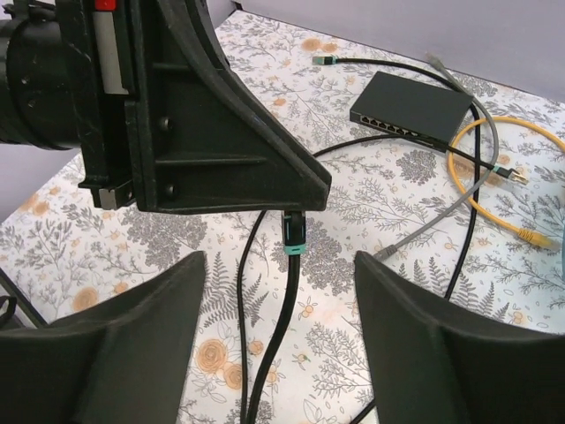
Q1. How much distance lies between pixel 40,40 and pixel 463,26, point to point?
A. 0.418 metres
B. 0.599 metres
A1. B

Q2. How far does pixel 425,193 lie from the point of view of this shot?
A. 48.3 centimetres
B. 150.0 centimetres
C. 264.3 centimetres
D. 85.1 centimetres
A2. A

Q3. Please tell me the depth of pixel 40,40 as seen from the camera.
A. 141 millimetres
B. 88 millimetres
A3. A

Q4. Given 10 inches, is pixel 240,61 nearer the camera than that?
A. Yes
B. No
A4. B

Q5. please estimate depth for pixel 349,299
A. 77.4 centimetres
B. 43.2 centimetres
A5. B

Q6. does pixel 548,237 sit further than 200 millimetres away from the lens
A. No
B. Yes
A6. B

